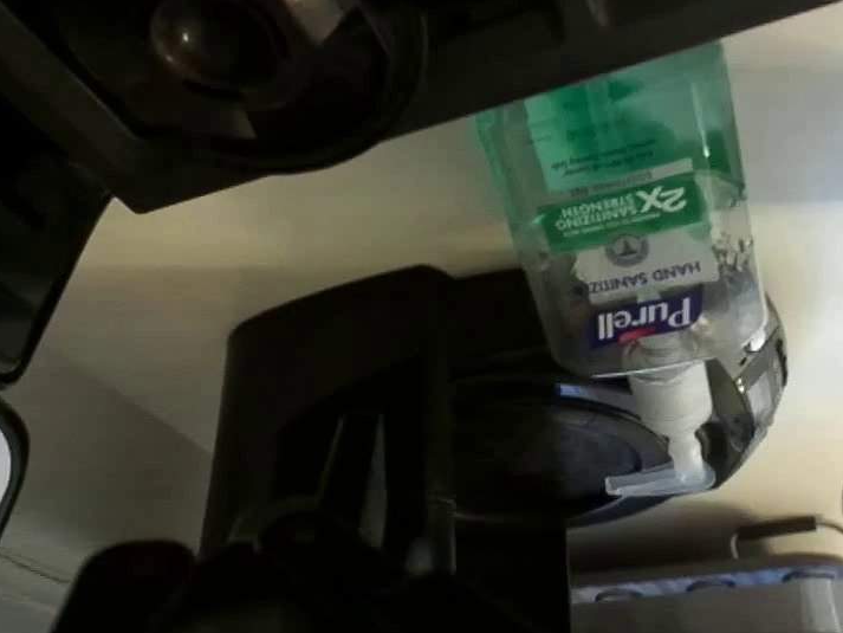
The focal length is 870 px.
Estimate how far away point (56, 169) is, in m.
0.300
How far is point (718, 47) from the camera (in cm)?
24.2
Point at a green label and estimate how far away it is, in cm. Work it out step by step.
Position in the image: (660, 206)
Edges: (543, 231), (700, 196)
Span in the image = sqrt((700 - 543)^2 + (231 - 196)^2) = 161 px
Physical span: about 4.7 cm
Distance from the camera = focal length * physical span / span in the image = 870 * 4.7 / 161 = 25.4 cm
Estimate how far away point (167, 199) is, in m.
0.281
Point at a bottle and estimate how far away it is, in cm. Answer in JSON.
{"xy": [613, 153], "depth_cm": 24.6}
